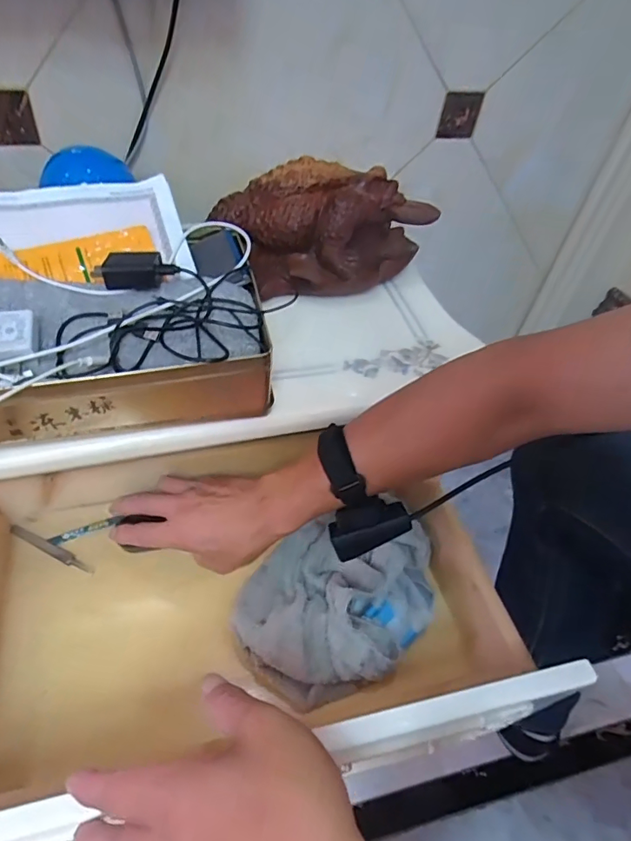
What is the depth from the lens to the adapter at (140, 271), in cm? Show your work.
Edges: (100, 270), (180, 270)
True span parallel to the image plane ≈ 7.4 cm
Span in the image = 180 - 100 = 80 px
Focal length ≈ 490 px
Distance from the camera = focal length * true span / span in the image = 490 * 7.4 / 80 = 45.3 cm
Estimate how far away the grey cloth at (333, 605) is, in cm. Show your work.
Edges: (230, 615), (434, 615)
True span parallel to the image plane ≈ 19.7 cm
Span in the image = 434 - 230 = 204 px
Distance from the camera = focal length * true span / span in the image = 490 * 19.7 / 204 = 47.3 cm
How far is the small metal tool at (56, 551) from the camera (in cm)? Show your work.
Edges: (10, 526), (92, 571)
True span parallel to the image plane ≈ 10.2 cm
Span in the image = sqrt((92 - 10)^2 + (571 - 526)^2) = 94 px
Distance from the camera = focal length * true span / span in the image = 490 * 10.2 / 94 = 53.2 cm
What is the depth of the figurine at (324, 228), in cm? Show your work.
Edges: (208, 215), (441, 215)
True span parallel to the image plane ≈ 27.1 cm
Span in the image = 441 - 208 = 233 px
Distance from the camera = focal length * true span / span in the image = 490 * 27.1 / 233 = 57.0 cm
